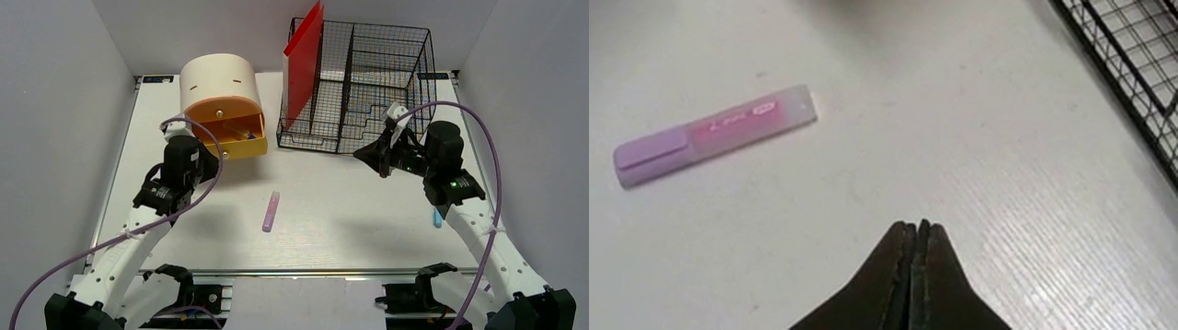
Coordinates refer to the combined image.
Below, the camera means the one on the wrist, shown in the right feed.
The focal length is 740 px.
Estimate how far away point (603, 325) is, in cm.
38.9
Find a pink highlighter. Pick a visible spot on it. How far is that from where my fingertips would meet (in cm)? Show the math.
Where the fingertips would meet: at (917, 242), depth ≈ 14.9 cm
Pink highlighter: at (713, 132), depth ≈ 42.1 cm
Forward = object depth − fingertip depth = 42.1 − 14.9 = 27.2 cm
Right of the fingertips ≈ -12.8 cm
Down from the fingertips ≈ -3.3 cm
Straight-line distance = √(forward² + right² + down²) = √(27.2² + (-12.8)² + (-3.3)²) = 30.2 cm
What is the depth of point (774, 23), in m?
0.466
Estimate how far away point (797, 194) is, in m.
0.413
